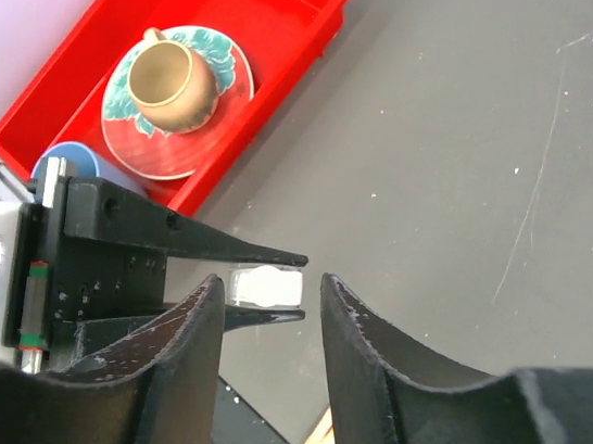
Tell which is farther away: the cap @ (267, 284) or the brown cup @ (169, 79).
the brown cup
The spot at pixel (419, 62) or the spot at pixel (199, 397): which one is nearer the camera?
the spot at pixel (199, 397)
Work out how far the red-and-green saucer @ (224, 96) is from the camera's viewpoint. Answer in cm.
55.5 centimetres
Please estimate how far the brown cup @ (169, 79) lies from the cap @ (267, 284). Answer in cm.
40.9 centimetres
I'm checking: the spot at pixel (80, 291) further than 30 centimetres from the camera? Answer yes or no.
no
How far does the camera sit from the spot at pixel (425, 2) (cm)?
54.9 centimetres
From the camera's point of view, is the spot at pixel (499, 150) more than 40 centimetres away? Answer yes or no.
yes
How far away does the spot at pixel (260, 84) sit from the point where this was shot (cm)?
56.1 centimetres
